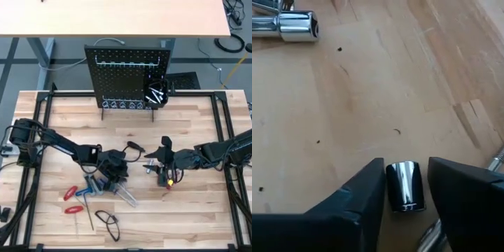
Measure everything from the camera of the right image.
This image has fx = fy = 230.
| distance between the shiny chrome socket at [405, 187] and point [437, 134] | 3.1cm |
| estimated depth of the shiny chrome socket at [405, 187] | 9.6cm |
| point [290, 55] z distance from camera | 12.3cm |
| camera range to point [266, 33] | 12.2cm |
| point [271, 37] depth (from camera) | 12.7cm |
| proximity winner point [395, 143] vs point [374, 193] | point [374, 193] |
| point [437, 134] depth value | 10.9cm |
| point [260, 170] camera range | 10.0cm |
